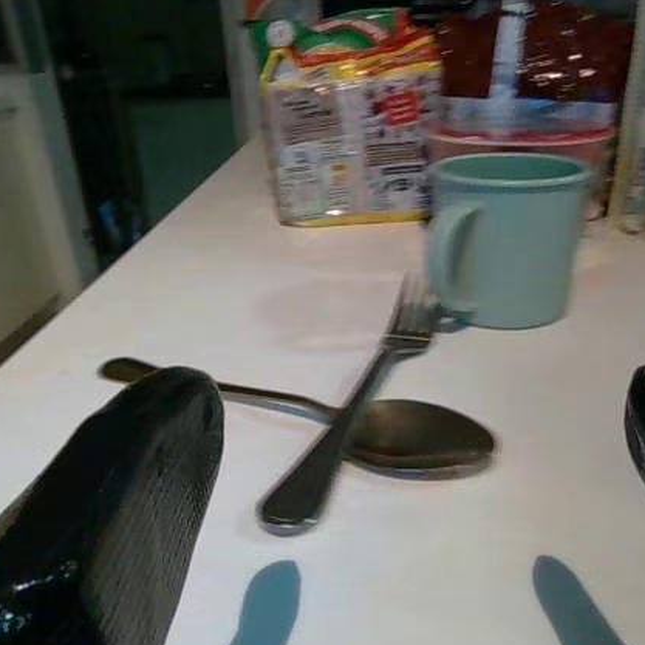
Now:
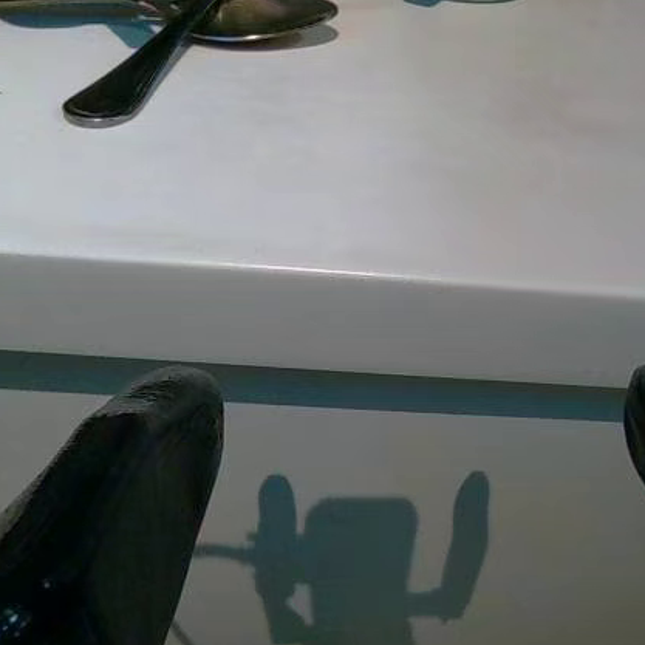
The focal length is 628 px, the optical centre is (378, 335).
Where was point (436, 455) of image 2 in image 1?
out of view
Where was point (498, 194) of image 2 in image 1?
out of view
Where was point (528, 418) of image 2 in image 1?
out of view
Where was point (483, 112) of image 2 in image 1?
[591, 483]
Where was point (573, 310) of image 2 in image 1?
out of view
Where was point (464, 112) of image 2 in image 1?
[573, 486]
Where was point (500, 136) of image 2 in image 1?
[620, 515]
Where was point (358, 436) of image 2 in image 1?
out of view
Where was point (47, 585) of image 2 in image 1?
on the gripper
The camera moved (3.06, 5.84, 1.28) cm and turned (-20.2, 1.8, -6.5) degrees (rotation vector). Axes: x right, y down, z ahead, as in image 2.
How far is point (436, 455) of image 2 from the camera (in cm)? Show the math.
In image 1: out of view, so can't triangulate
Estimated depth ~ 22.9 cm
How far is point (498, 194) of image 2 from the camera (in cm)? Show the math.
In image 1: out of view, so can't triangulate
Estimated depth ~ 18.2 cm
